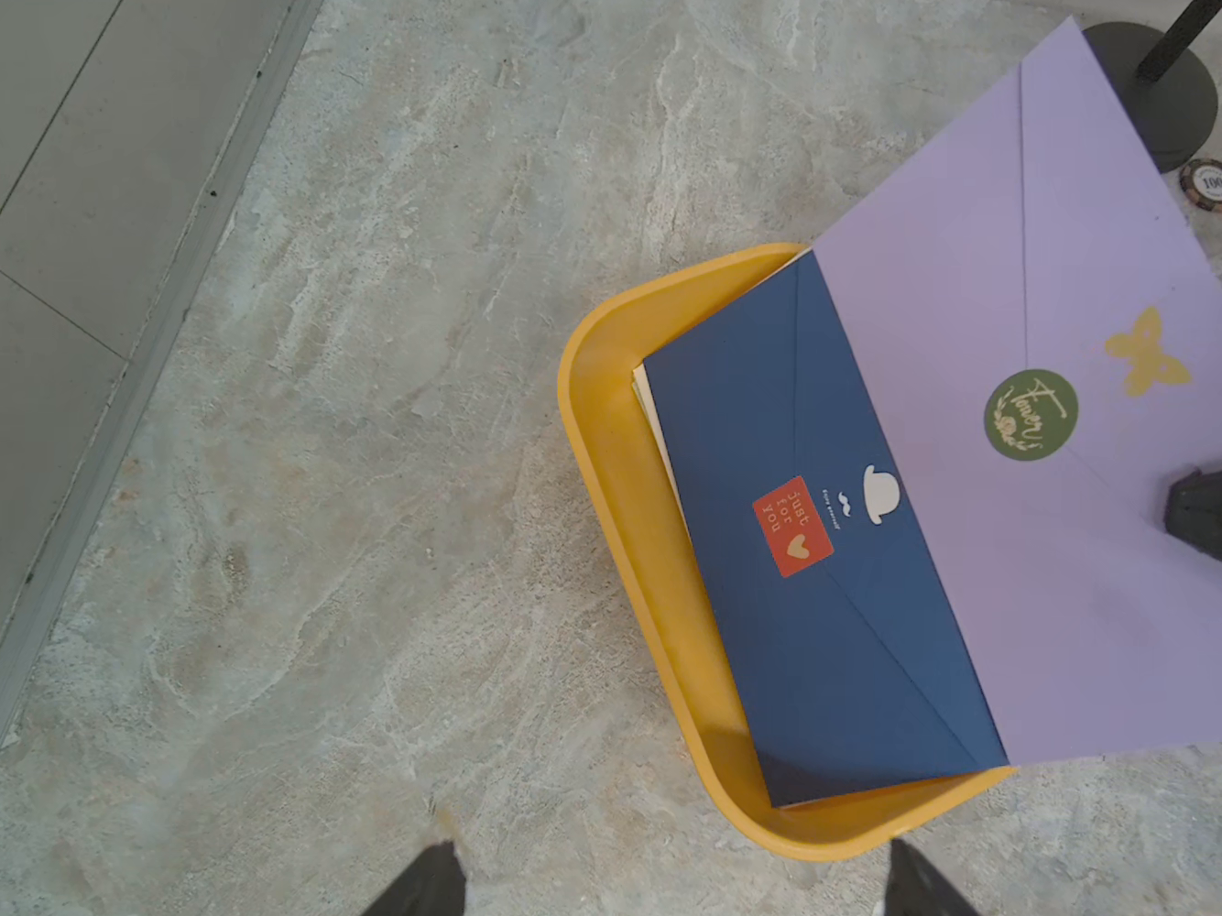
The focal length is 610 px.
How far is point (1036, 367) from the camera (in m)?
0.23
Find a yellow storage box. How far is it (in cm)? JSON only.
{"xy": [627, 554], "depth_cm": 27.3}
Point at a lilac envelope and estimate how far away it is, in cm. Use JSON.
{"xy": [1058, 398], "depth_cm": 22.1}
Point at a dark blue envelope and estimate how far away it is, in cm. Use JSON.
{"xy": [801, 609], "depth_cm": 29.0}
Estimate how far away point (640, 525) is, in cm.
31.4
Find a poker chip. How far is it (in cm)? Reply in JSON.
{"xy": [1209, 183], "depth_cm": 40.7}
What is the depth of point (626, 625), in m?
0.31
